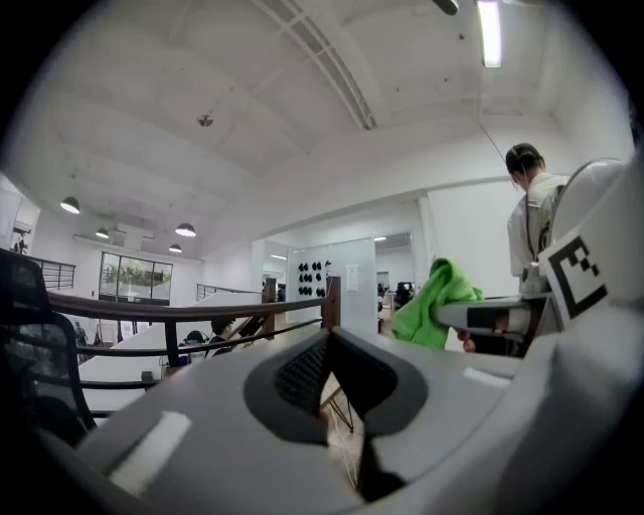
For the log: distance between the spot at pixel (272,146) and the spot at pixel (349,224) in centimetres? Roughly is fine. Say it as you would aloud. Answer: two hundred fifty-two centimetres
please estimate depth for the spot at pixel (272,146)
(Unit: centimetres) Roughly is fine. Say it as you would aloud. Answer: two hundred thirty centimetres
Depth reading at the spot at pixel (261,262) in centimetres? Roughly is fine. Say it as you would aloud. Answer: three hundred forty-eight centimetres
